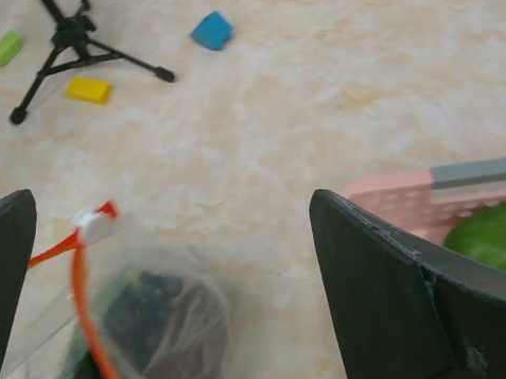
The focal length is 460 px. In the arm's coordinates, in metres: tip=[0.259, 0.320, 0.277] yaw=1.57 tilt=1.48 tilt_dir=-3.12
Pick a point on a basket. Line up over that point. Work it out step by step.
Basket: at (423, 201)
Spot straight below the gripper: (263, 347)
Gap right in the picture: about 0.129 m
Gap up in the picture: about 0.079 m
Picture right, in the arm's axes = (cos(yaw), sin(yaw)) = (cos(1.57), sin(1.57)) = (0.001, 1.000)
Picture up, in the arm's axes = (-sin(yaw), cos(yaw)) = (-1.000, 0.001)
Move = gap right * picture right + gap up * picture up = 0.129 * (0.001, 1.000) + 0.079 * (-1.000, 0.001) = (-0.079, 0.129) m
Goal = tip + move = (0.259, 0.320) + (-0.079, 0.129) = (0.180, 0.449) m
Distance to move = sqrt((-0.079)^2 + 0.129^2) = 0.151 m
Lined up before the move (within 0.02 m)? 0.151 >= 0.02, so no
